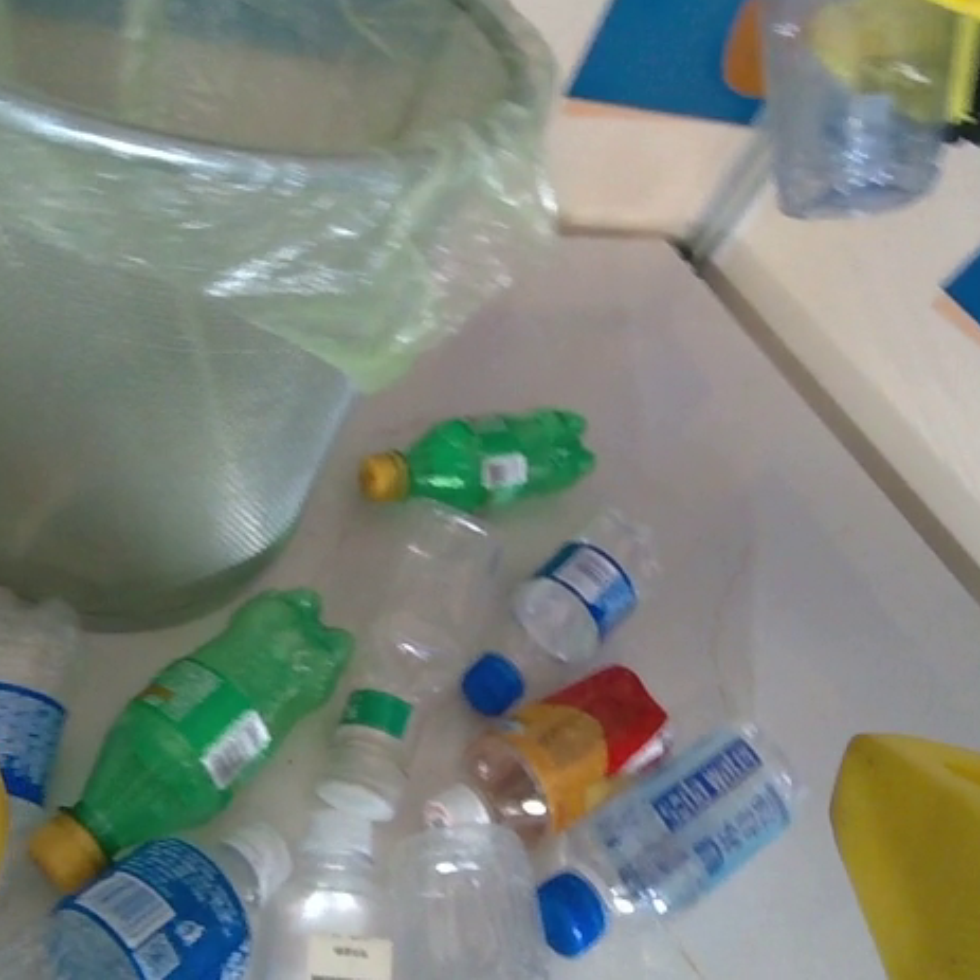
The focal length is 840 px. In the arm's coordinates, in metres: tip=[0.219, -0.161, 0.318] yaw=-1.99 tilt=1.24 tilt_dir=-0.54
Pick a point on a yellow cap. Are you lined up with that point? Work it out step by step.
Yellow cap: at (66, 851)
Where the gripper would land, going straight down: below the image
Offset right in the image: about -0.046 m
Offset up in the image: about 0.073 m
Image right, in the arm's axes = (cos(yaw), sin(yaw)) = (cos(-1.99), sin(-1.99)) = (-0.407, -0.913)
Image up, in the arm's axes = (-sin(yaw), cos(yaw)) = (0.913, -0.407)
Move = offset right * image right + offset up * image up = -0.046 * (-0.407, -0.913) + 0.073 * (0.913, -0.407) = (0.085, 0.012) m
New position = tip + move = (0.219, -0.161) + (0.085, 0.012) = (0.304, -0.149) m
Distance to move = sqrt(0.085^2 + 0.012^2) = 0.086 m
Lined up (within 0.02 m)? 0.086 >= 0.02, so no
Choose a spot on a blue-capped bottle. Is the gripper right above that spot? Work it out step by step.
Blue-capped bottle: at (593, 583)
Where the gripper would land, going straight down: below the image
Offset right in the image: about 0.194 m
Offset up in the image: about 0.241 m
Image right, in the arm's axes = (cos(yaw), sin(yaw)) = (cos(-1.99), sin(-1.99)) = (-0.407, -0.913)
Image up, in the arm's axes = (-sin(yaw), cos(yaw)) = (0.913, -0.407)
Move = offset right * image right + offset up * image up = 0.194 * (-0.407, -0.913) + 0.241 * (0.913, -0.407) = (0.141, -0.275) m
New position = tip + move = (0.219, -0.161) + (0.141, -0.275) = (0.360, -0.436) m
Distance to move = sqrt(0.141^2 + (-0.275)^2) = 0.309 m
Lined up (within 0.02 m)? 0.309 >= 0.02, so no
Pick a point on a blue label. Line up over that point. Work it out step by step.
Blue label: at (17, 720)
Where the gripper would land, going straight down: below the image
Offset right in the image: about -0.076 m
Offset up in the image: about 0.113 m
Image right, in the arm's axes = (cos(yaw), sin(yaw)) = (cos(-1.99), sin(-1.99)) = (-0.407, -0.913)
Image up, in the arm's axes = (-sin(yaw), cos(yaw)) = (0.913, -0.407)
Move = offset right * image right + offset up * image up = -0.076 * (-0.407, -0.913) + 0.113 * (0.913, -0.407) = (0.134, 0.023) m
New position = tip + move = (0.219, -0.161) + (0.134, 0.023) = (0.353, -0.138) m
Distance to move = sqrt(0.134^2 + 0.023^2) = 0.136 m
Lined up before the move (within 0.02 m)? 0.136 >= 0.02, so no
